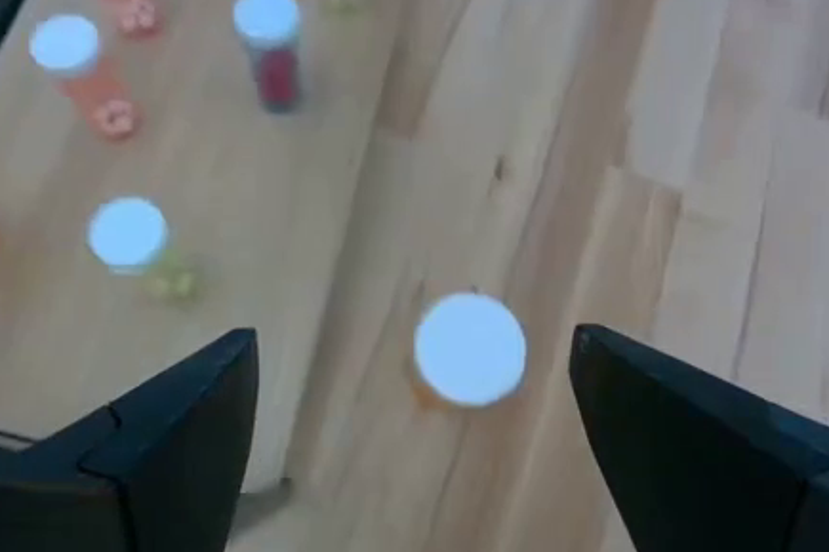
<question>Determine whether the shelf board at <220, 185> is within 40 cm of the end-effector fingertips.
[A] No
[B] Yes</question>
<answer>B</answer>
